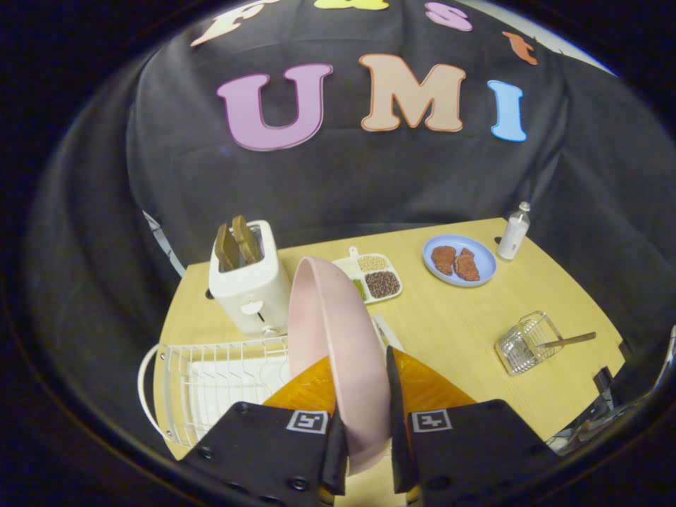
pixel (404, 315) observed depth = 44.4 cm
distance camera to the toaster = 31.0 cm
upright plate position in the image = (332, 331)
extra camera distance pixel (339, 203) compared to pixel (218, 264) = 39.6 cm
